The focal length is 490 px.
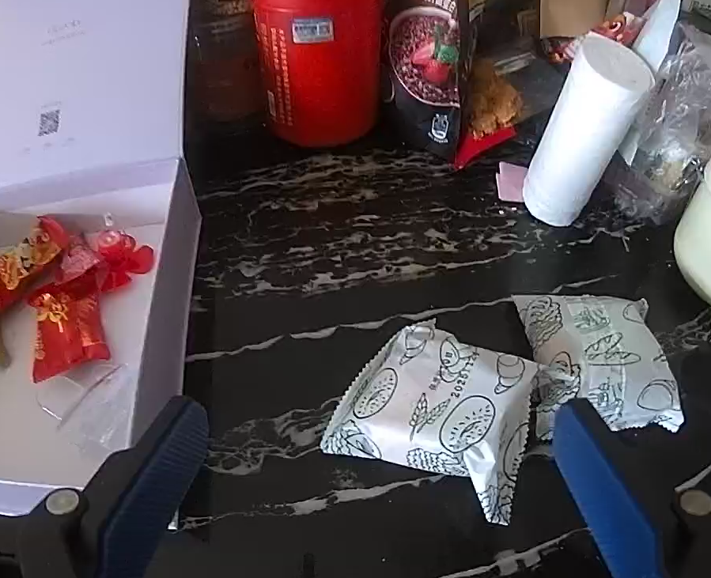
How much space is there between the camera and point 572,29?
364 millimetres

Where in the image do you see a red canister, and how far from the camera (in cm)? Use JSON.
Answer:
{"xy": [319, 50], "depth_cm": 33.2}

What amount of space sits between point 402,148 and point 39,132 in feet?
0.996

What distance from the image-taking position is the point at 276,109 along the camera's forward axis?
385mm

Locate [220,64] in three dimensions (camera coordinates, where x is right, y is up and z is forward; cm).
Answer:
(-12.0, 19.3, 37.9)

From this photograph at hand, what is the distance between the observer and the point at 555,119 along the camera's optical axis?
0.965 feet

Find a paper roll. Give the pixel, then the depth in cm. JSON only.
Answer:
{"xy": [588, 129], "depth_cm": 26.9}

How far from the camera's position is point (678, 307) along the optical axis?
0.951 ft

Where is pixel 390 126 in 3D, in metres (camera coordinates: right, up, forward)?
(0.031, 0.148, 0.423)

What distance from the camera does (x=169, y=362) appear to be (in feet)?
0.821

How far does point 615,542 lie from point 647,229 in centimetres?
33.8

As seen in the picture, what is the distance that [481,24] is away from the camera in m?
0.402

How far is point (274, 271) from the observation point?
1.049 ft

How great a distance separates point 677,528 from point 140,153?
345 mm

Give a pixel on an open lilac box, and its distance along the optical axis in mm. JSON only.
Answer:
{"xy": [26, 429], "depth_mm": 239}

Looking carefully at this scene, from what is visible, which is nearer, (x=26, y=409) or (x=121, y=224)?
(x=26, y=409)

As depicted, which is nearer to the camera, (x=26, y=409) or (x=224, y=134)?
(x=26, y=409)

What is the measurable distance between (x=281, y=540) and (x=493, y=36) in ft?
1.456

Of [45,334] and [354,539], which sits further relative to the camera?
[45,334]

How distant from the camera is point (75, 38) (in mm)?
306
